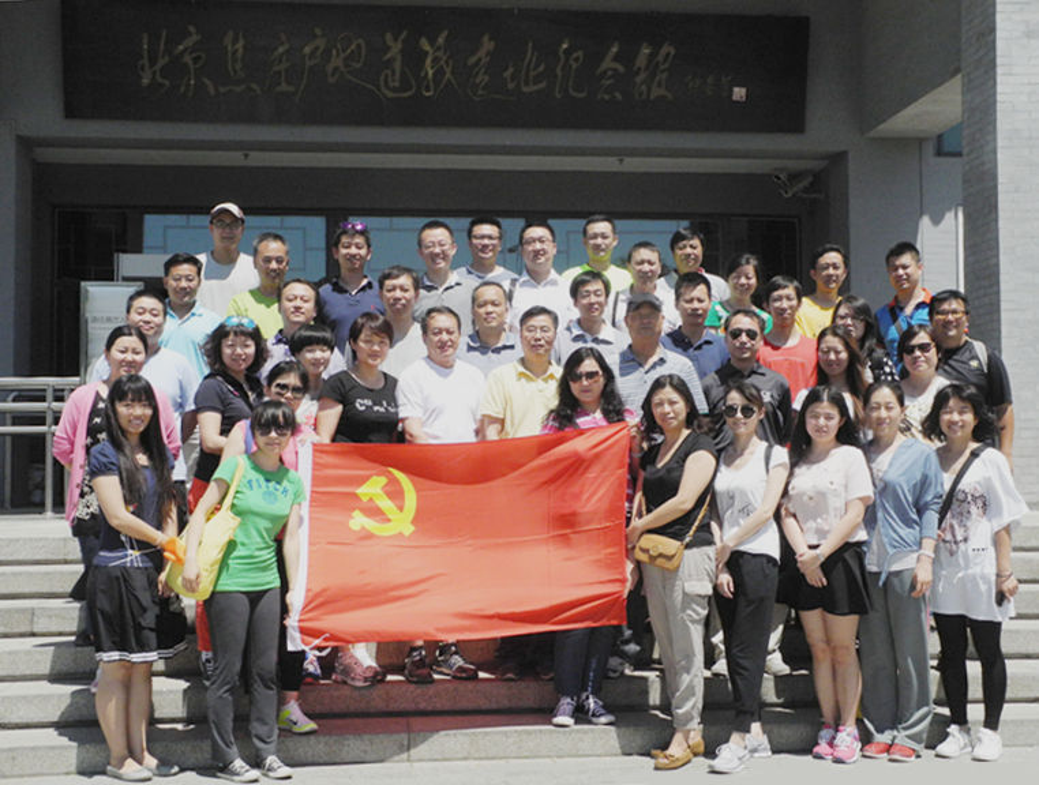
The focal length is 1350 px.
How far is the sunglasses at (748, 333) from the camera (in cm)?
642.0
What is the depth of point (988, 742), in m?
5.881
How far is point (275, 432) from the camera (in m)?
5.594
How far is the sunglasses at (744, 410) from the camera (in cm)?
582.0
